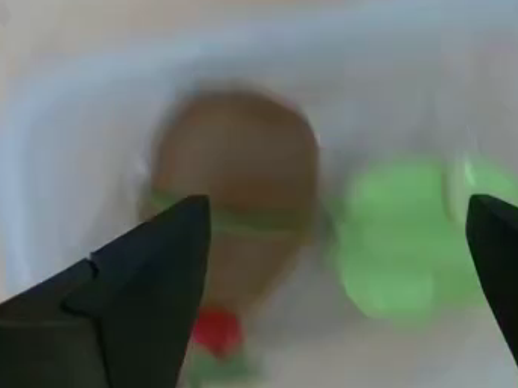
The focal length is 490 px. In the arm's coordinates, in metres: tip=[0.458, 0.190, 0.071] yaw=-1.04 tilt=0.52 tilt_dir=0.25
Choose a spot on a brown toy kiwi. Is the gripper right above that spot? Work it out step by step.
Brown toy kiwi: at (237, 151)
Where the gripper would land: (320, 218)
Offset right in the picture ≈ -0.023 m
Offset up in the picture ≈ 0.018 m
Picture right, in the arm's axes = (cos(yaw), sin(yaw)) = (cos(-1.04), sin(-1.04)) = (0.506, -0.862)
Picture up, in the arm's axes = (-sin(yaw), cos(yaw)) = (0.862, 0.506)
Move = offset right * picture right + offset up * picture up = -0.023 * (0.506, -0.862) + 0.018 * (0.862, 0.506) = (0.004, 0.029) m
Target = tip + move = (0.458, 0.190) + (0.004, 0.029) = (0.462, 0.219) m
Length of the move = sqrt(0.004^2 + 0.029^2) = 0.029 m
Lined up (within 0.02 m)? 0.029 >= 0.02, so no
